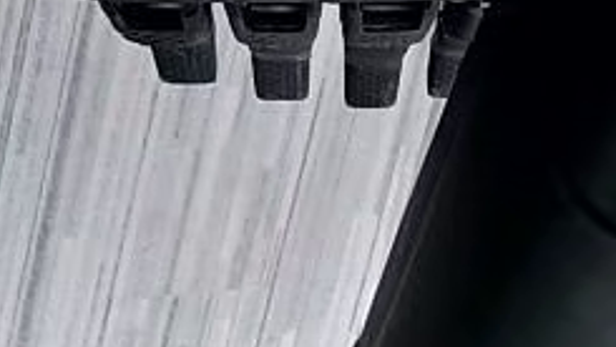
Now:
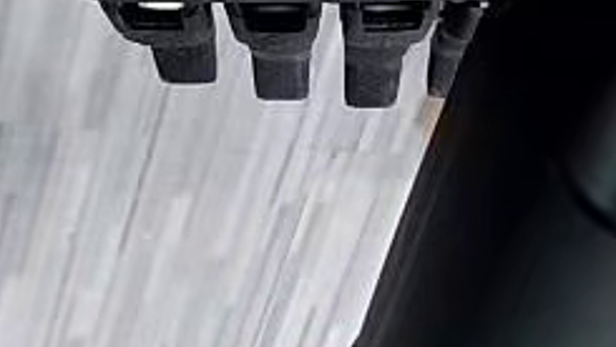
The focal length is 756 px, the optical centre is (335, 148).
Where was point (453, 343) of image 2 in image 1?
on the gripper
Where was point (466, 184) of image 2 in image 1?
on the gripper
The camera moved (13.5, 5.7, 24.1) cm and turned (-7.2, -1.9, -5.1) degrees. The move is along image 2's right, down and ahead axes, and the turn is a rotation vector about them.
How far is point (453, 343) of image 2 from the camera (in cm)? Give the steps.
In image 1: it moves with the camera, so can't triangulate
Depth ~ 5.9 cm
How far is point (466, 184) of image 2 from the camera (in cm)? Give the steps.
In image 1: it moves with the camera, so can't triangulate
Depth ~ 5.8 cm
